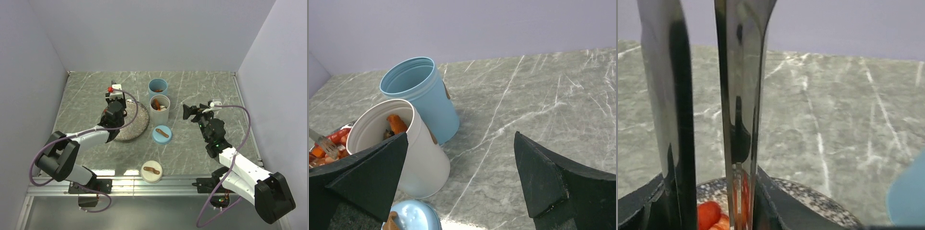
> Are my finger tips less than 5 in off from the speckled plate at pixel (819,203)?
No.
